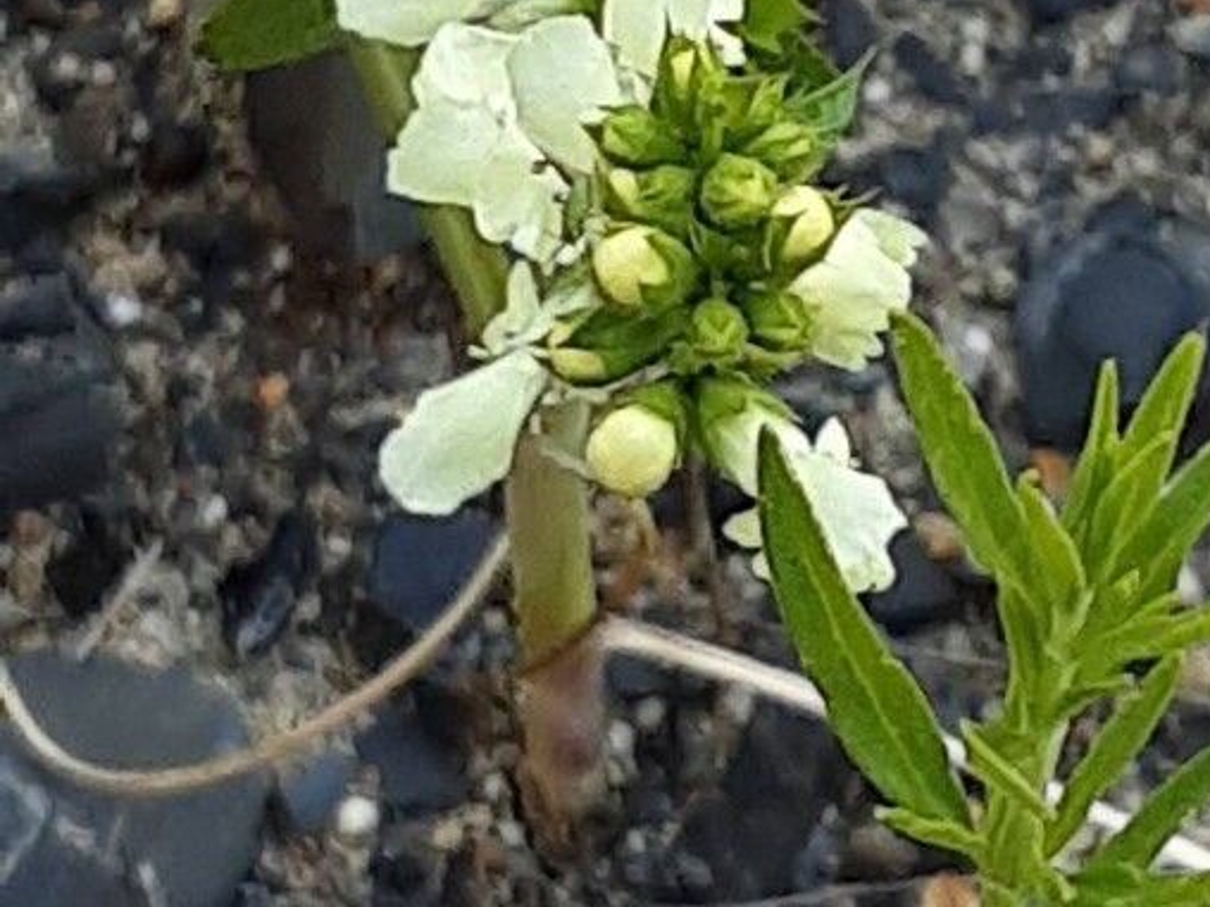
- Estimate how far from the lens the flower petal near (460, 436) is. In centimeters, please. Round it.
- Approximately 25 cm.
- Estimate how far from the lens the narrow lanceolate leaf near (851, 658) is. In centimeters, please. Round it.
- Approximately 26 cm.
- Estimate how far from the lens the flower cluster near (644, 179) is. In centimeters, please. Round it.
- Approximately 24 cm.
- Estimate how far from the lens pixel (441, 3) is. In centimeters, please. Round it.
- Approximately 25 cm.
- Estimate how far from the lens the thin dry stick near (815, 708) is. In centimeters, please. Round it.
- Approximately 35 cm.
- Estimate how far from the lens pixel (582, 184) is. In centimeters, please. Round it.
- Approximately 25 cm.
